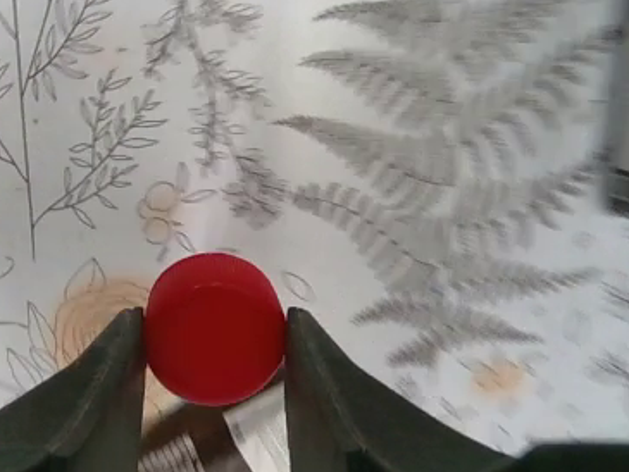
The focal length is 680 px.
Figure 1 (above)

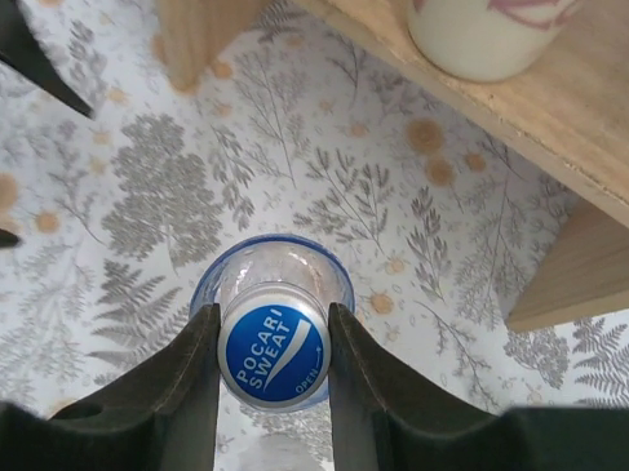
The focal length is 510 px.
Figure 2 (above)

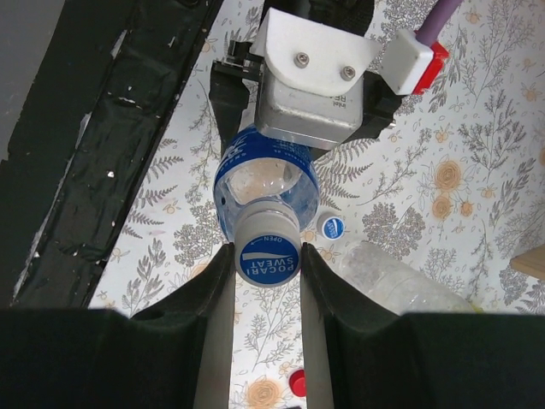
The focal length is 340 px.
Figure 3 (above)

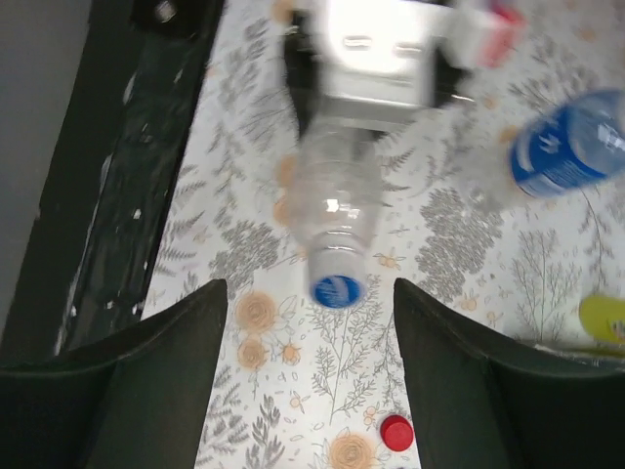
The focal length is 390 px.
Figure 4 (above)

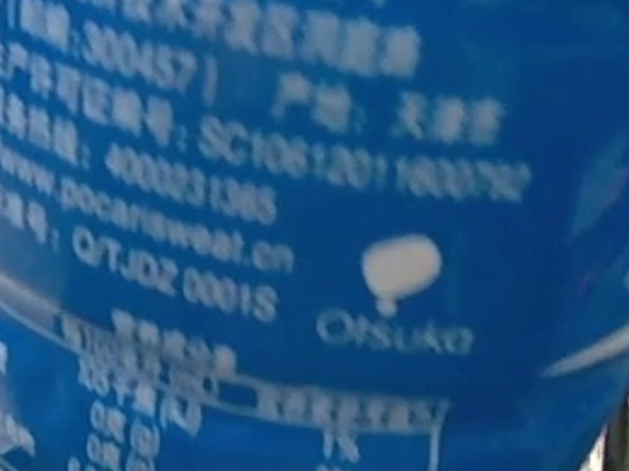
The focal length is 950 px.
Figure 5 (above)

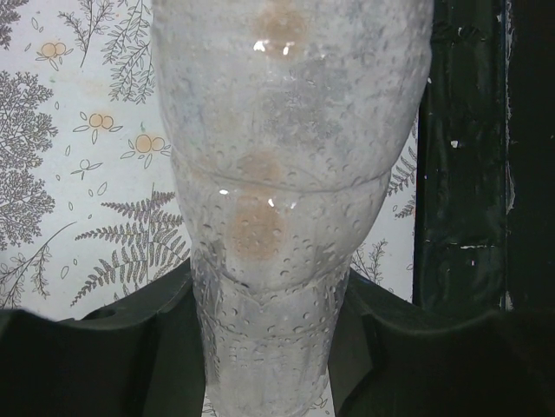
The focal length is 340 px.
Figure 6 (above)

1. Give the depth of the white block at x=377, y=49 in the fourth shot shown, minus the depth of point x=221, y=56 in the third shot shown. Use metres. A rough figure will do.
-0.21 meters
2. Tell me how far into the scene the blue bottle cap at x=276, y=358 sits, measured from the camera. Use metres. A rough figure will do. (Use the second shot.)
0.13 meters
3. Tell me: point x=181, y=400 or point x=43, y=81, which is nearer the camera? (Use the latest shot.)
point x=181, y=400
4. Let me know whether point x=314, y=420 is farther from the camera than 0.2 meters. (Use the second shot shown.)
yes
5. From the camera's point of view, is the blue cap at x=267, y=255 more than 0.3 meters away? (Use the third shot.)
no
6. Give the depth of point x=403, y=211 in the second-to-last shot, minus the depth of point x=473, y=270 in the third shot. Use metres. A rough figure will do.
-0.41 meters
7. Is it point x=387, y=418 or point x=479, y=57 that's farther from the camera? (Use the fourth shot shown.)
point x=387, y=418
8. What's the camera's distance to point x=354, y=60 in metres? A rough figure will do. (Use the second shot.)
0.53 meters
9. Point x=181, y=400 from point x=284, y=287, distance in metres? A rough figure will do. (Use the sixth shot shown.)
0.04 meters
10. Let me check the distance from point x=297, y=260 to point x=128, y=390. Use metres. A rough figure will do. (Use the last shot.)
0.04 meters
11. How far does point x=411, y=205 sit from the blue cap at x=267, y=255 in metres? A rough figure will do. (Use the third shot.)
0.34 meters
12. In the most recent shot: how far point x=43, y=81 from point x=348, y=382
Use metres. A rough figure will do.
0.27 meters
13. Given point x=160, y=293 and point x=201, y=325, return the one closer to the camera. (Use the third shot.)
point x=201, y=325
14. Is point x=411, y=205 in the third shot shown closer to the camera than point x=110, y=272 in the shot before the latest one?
no
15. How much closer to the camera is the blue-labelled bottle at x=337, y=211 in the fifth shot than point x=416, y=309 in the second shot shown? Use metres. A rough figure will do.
0.40 meters
